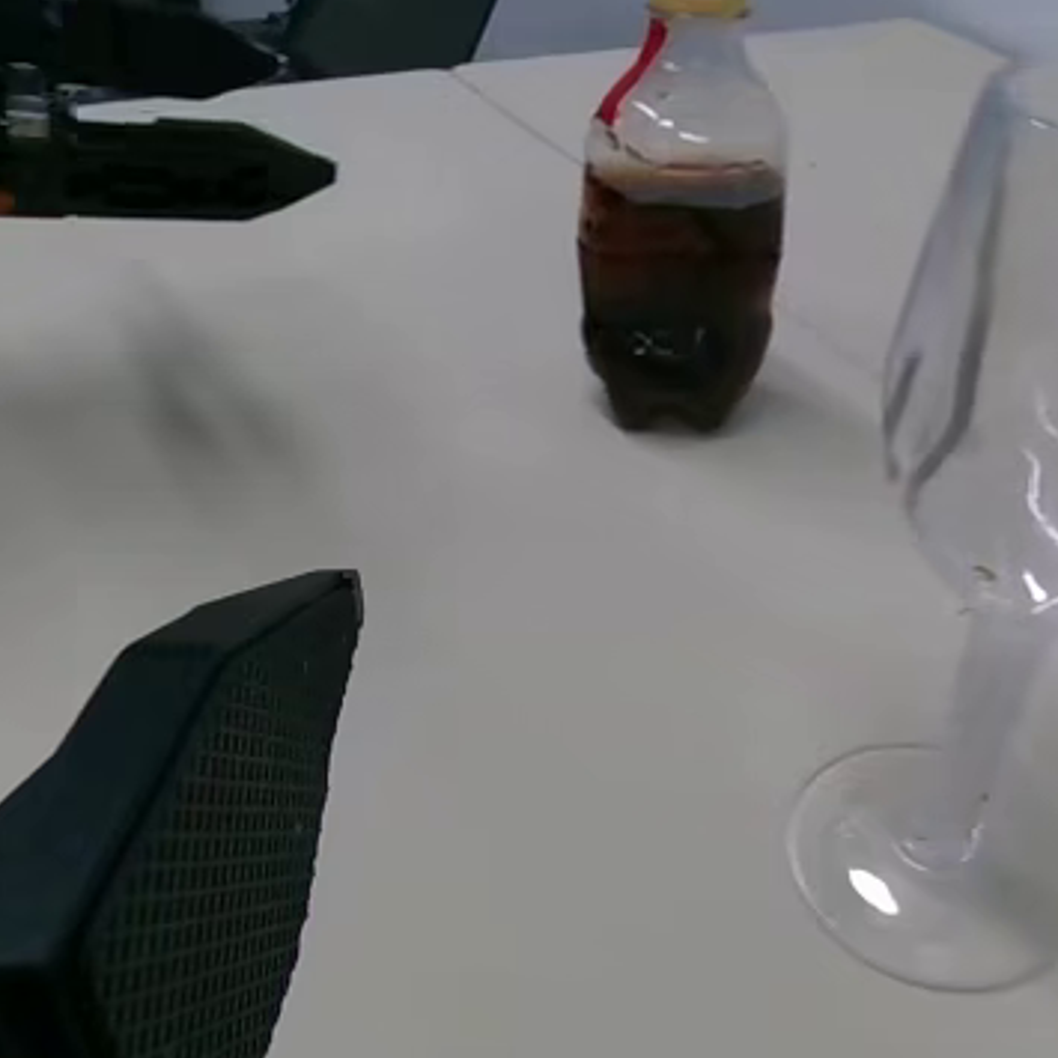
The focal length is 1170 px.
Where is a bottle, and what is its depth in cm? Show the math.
Position in the image: (686, 153)
Endpoints: (585, 182), (784, 194)
Size in the image = √((784 − 585)² + (194 − 182)²) = 199 px
Real size ≈ 6.3 cm
Distance = focal length × real size / size in the image = 1170 × 6.3 / 199 = 37.0 cm
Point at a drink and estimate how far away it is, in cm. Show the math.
Position in the image: (680, 242)
Endpoints: (585, 298), (770, 298)
Size in the image = 770 − 585 = 185 px
Real size ≈ 6.1 cm
Distance = focal length × real size / size in the image = 1170 × 6.1 / 185 = 38.6 cm
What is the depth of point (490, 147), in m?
0.607
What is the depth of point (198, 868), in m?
0.067
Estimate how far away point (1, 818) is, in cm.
6.3
